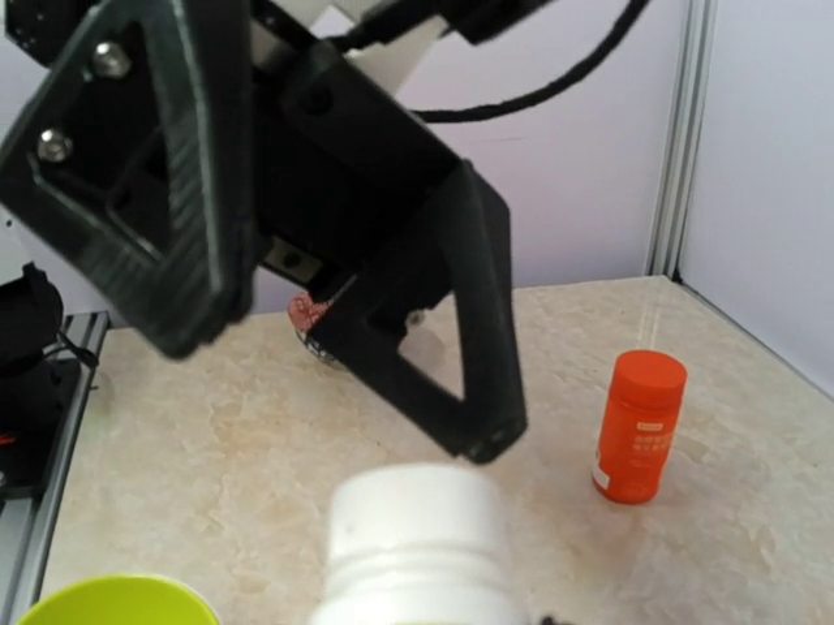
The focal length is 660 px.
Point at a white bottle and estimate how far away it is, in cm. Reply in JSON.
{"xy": [418, 556], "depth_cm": 8.5}
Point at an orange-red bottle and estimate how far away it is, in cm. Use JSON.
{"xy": [649, 380], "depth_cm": 43.7}
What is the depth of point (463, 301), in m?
0.158
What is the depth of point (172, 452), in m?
0.522
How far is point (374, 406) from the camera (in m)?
0.587
